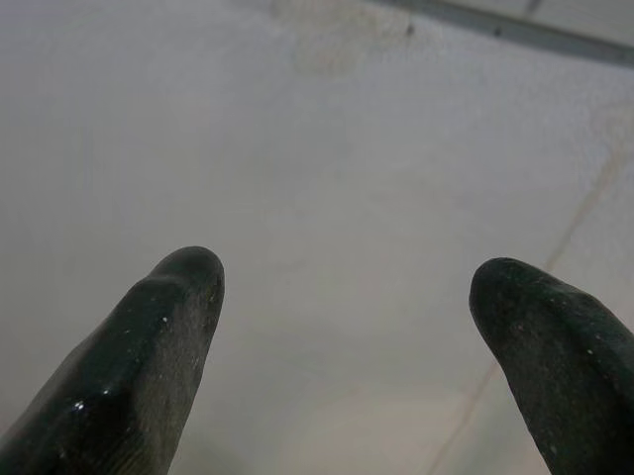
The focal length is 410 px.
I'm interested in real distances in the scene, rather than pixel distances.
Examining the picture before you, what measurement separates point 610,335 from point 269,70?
226 millimetres

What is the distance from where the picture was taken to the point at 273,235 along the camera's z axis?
306 millimetres

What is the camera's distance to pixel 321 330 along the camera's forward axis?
0.36m

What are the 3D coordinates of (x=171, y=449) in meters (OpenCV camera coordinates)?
(-0.028, 0.040, 0.074)

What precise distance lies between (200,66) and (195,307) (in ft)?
0.66

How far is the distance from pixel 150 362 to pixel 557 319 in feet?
0.23

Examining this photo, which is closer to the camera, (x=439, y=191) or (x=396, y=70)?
(x=396, y=70)

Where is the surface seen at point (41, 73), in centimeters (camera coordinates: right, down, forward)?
(-16.6, -9.7, 23.8)

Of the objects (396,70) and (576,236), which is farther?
(576,236)

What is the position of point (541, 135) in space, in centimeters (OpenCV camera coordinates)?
(15.0, -6.9, 27.1)

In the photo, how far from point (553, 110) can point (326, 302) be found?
0.22 meters

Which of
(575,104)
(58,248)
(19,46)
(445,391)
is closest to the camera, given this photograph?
(19,46)

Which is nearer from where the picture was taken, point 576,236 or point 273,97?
point 273,97

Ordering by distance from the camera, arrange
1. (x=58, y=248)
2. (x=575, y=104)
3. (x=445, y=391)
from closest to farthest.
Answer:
1. (x=575, y=104)
2. (x=58, y=248)
3. (x=445, y=391)

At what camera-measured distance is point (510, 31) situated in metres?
0.23

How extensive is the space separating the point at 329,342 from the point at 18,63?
0.995ft

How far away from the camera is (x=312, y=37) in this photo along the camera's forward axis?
9.16 inches

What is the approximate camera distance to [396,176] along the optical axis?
0.28 metres

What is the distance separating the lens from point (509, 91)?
254mm

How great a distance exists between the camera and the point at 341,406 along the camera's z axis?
1.386 feet

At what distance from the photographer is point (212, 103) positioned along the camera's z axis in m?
0.25

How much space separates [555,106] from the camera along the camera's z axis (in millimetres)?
260

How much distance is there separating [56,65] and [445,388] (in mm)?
421
